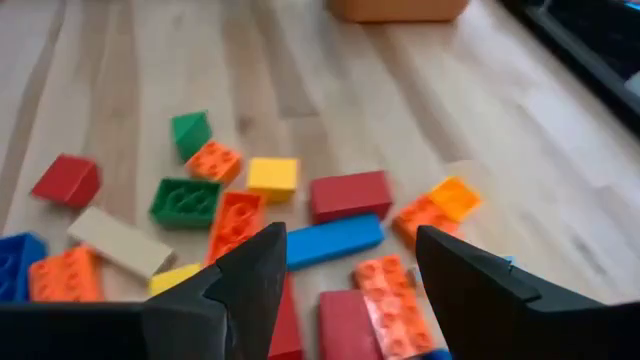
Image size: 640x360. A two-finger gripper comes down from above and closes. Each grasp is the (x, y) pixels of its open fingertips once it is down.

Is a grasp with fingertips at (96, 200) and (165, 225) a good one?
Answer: No

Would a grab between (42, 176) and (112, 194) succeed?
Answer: Yes

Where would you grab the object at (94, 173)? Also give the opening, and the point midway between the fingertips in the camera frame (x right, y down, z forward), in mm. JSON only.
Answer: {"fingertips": [[15, 201], [129, 173]], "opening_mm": 81, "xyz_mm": [-199, 3, 255]}

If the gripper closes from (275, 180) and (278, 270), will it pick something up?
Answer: No

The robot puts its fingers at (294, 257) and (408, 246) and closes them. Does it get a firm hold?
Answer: No

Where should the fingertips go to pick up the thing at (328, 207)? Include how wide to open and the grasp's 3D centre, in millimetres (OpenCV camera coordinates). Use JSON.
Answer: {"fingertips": [[307, 183], [376, 265]], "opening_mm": 86, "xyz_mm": [11, 30, 252]}

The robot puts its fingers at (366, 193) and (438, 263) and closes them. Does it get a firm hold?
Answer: No

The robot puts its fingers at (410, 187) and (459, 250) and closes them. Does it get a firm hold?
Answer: Yes

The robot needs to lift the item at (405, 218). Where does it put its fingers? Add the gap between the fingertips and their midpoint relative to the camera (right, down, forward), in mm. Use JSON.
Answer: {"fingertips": [[409, 193], [458, 244]], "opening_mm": 55, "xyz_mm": [87, 28, 261]}

